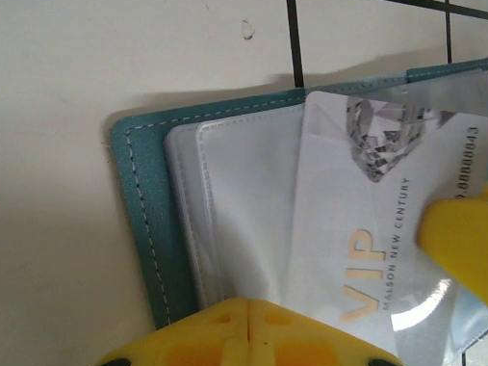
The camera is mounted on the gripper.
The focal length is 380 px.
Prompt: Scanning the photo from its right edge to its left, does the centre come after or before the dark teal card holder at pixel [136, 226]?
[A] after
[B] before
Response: B

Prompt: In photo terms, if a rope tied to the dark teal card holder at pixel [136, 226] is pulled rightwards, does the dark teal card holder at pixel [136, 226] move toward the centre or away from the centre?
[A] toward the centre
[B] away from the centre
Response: A

